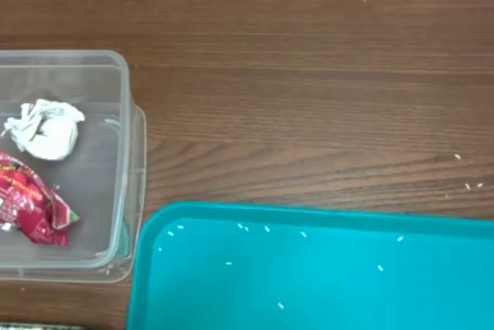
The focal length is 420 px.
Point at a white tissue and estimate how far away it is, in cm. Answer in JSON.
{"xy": [42, 131], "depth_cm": 41.1}
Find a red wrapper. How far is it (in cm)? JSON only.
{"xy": [9, 195], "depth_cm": 40.8}
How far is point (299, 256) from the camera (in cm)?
40.8
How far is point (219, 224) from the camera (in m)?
0.42
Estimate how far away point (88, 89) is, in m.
0.40
